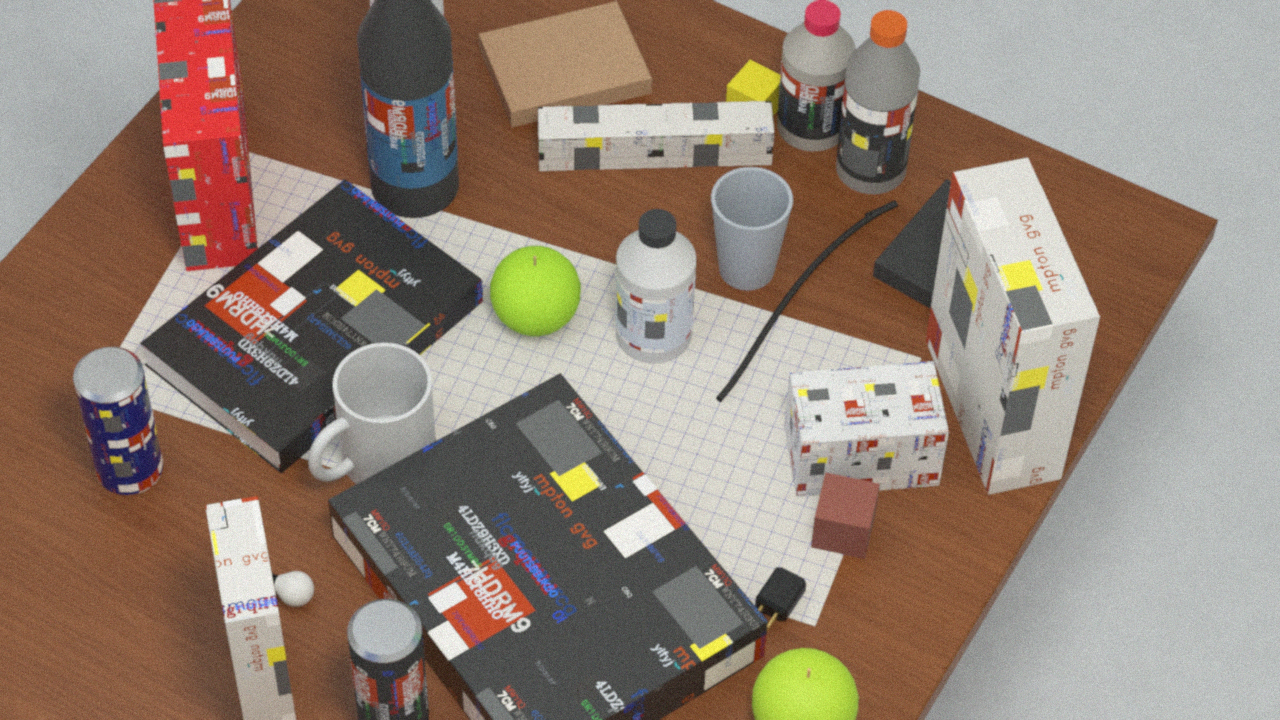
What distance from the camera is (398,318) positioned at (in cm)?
234.1

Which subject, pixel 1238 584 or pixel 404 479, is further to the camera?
pixel 1238 584

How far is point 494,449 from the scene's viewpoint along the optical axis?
2.239 meters

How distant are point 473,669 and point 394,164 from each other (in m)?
0.481

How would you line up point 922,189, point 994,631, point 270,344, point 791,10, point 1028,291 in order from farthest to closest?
point 791,10 > point 994,631 > point 922,189 > point 270,344 > point 1028,291

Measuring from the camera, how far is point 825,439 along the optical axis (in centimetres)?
222.1

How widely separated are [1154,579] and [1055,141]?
0.599 meters

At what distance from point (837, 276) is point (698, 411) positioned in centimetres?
18.4

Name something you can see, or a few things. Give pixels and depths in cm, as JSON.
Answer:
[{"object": "mug", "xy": [374, 396], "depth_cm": 229.1}, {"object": "bottle", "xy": [878, 108], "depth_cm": 237.9}]

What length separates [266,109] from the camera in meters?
2.514

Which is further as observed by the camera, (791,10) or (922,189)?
(791,10)

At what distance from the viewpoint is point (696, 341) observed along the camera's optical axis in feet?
7.778

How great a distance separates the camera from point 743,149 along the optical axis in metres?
2.467

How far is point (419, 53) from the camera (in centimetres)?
228.9

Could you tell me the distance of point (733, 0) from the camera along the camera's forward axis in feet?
11.339

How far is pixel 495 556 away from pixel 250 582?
0.761 ft

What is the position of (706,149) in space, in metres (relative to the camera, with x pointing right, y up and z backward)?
(0.057, 0.181, -2.464)

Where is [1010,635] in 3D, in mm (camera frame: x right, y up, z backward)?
(379, -282, -2935)
